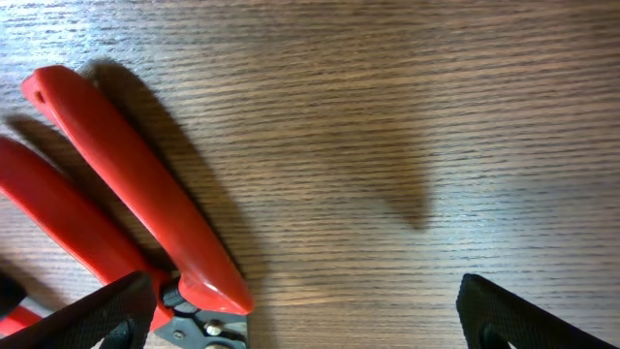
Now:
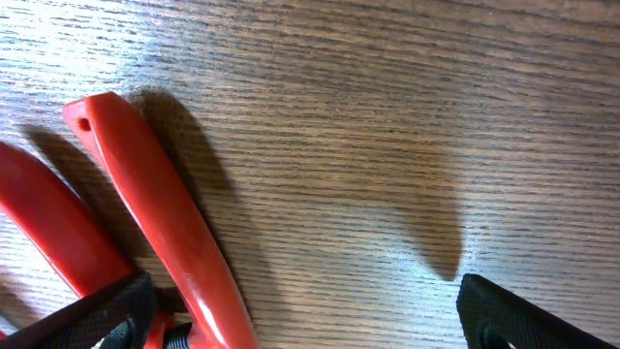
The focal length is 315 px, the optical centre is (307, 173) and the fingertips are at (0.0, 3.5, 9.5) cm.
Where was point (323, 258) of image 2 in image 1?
[288, 206]
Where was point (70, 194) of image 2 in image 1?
[50, 168]
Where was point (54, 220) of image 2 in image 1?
[38, 189]
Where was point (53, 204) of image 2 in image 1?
[36, 178]
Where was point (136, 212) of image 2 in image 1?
[112, 183]
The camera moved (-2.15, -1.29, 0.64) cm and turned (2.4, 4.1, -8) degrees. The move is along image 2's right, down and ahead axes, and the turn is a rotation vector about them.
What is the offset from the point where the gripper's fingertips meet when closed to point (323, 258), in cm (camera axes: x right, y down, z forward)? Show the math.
In image 1: (288, 206)
Lens distortion: small
Corrected for the turn = (288, 206) rotated by (-2.4, -4.1, 8) degrees = (260, 215)
Shift in x = 260 - 323 = -63 px
Pixels from centre = 260 - 307 = -47 px
Depth = (focal length · move right - pixels from centre · move ahead) / shift = (315 · (-2.15) - (-47) · 0.64) / (-63) = (-677.25 - (-30.08)) / (-63) = -647.17 / (-63) = 10.3 cm
Right of the camera = (x - centre x) · depth / focal length = (323 - 307) · 10.3 / 315 = 0.5 cm
Down from the camera = (y - centre y) · depth / focal length = (258 - 173) · 10.3 / 315 = 2.8 cm
Offset = (right, down, depth) - fingertips = (0.5, 2.8, 10.3) - (0.0, 3.5, 9.5) = (0.5, -0.7, 0.8) cm
Is that point where the fingertips would close? maybe
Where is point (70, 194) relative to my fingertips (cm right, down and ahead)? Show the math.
In image 1: (50, 168)
Lens distortion: small
Corrected for the turn = (50, 168) rotated by (-2.4, -4.1, 8) degrees = (13, 142)
Shift in x = 13 - 70 = -57 px
Pixels from centre = 13 - 307 = -294 px
Depth = (focal length · move right - pixels from centre · move ahead) / shift = (315 · (-2.15) - (-294) · 0.64) / (-57) = (-677.25 - (-188.16)) / (-57) = -489.09 / (-57) = 8.6 cm
Right of the camera = (x - centre x) · depth / focal length = (70 - 307) · 8.6 / 315 = -6.5 cm
Down from the camera = (y - centre y) · depth / focal length = (194 - 173) · 8.6 / 315 = 0.6 cm
Offset = (right, down, depth) - fingertips = (-6.5, 0.6, 8.6) - (0.0, 3.5, 9.5) = (-6.5, -2.9, -0.9) cm
Is that point where the fingertips would close? no
